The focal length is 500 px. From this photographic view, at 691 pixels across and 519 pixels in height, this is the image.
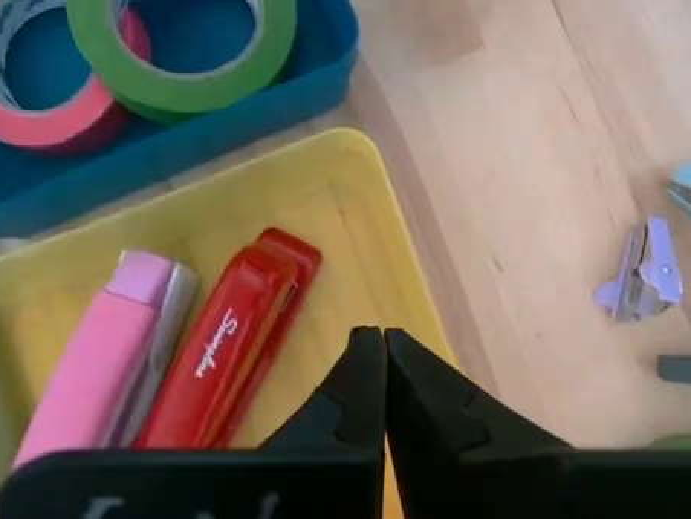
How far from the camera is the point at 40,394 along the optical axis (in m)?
0.286

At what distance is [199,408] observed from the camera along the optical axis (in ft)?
0.762

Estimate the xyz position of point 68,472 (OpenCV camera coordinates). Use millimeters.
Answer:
(-19, 15, 34)

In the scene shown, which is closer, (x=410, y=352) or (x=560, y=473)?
(x=560, y=473)

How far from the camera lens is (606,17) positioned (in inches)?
11.54

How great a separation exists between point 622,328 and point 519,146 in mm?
119

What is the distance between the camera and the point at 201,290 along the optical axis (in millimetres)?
291

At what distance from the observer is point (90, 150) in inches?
11.61

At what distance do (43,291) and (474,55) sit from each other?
0.292m

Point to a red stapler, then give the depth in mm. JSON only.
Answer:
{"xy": [227, 360], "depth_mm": 232}

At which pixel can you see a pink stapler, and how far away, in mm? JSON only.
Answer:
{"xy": [103, 372], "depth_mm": 232}

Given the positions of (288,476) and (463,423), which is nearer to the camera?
(288,476)

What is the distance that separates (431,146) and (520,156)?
0.052 metres

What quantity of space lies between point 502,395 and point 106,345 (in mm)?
212

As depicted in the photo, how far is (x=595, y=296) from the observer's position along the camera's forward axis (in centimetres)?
28.1

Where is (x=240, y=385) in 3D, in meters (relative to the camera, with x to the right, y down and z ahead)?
(-0.053, 0.064, 0.249)

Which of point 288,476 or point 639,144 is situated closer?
point 288,476

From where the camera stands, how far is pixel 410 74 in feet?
0.976

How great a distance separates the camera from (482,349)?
283 mm
